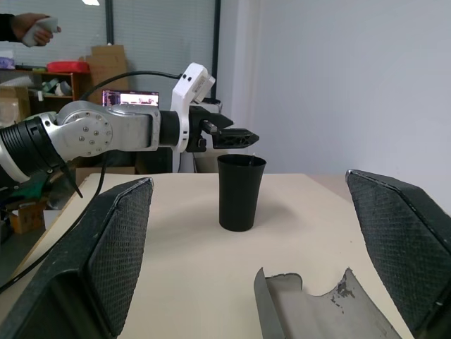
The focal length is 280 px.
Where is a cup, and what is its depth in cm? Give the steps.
Position in the image: (242, 201)
Edges: (219, 192), (258, 192)
Size in the image = 258 - 219 = 39 px
Real size ≈ 6.2 cm
Distance from the camera = focal length * real size / size in the image = 280 * 6.2 / 39 = 44.5 cm
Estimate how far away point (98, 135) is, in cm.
31.9
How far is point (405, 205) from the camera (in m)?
0.069
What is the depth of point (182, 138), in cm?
36.7
